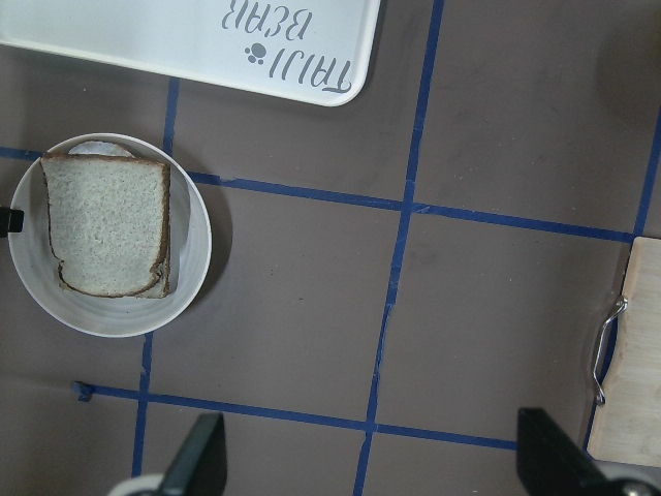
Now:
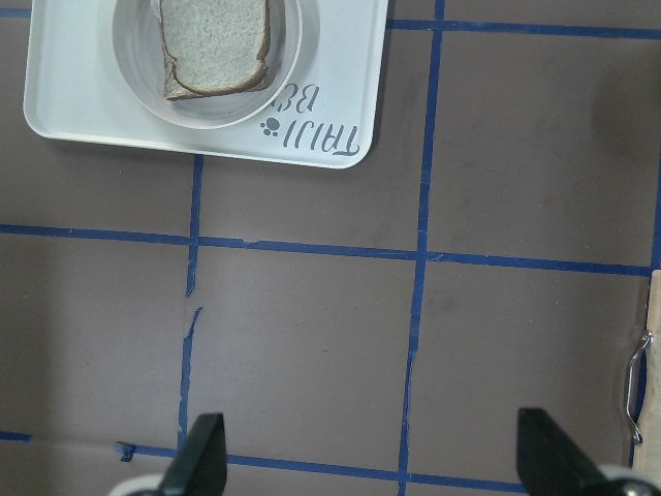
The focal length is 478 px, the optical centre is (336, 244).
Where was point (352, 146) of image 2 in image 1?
[344, 82]
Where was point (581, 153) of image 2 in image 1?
[580, 111]
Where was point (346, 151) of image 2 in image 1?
[337, 88]
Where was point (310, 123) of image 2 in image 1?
[300, 53]
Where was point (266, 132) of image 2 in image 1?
[251, 59]
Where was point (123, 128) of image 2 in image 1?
[89, 41]
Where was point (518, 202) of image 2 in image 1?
[511, 157]
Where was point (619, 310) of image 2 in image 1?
[597, 274]
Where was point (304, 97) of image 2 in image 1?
[295, 23]
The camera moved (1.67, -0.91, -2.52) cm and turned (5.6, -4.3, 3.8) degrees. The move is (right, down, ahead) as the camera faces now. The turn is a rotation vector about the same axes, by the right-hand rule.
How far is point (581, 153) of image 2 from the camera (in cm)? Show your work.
Match in image 1: (580, 111)
Lens distortion: small
Corrected for the turn = (580, 111) rotated by (-5.6, 4.3, -3.8) degrees = (612, 139)
Shift in x = 612 - 581 = 31 px
Pixels from centre = 612 - 336 = 276 px
Depth = (focal length * move right - pixels from centre * move ahead) / shift = (478 * 1.67 - 276 * (-2.52)) / 31 = (798.26 - (-695.52)) / 31 = 1493.78 / 31 = 48.2 cm
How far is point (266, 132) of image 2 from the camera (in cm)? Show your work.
Match in image 1: (251, 59)
Lens distortion: small
Corrected for the turn = (251, 59) rotated by (-5.6, 4.3, -3.8) degrees = (280, 117)
Shift in y = 117 - 132 = -15 px
Pixels from centre = 117 - 244 = -127 px
Depth = (focal length * move down - pixels from centre * move ahead) / shift = (478 * (-0.91) - (-127) * (-2.52)) / (-15) = (-434.98 - 320.04) / (-15) = -755.02 / (-15) = 50.3 cm
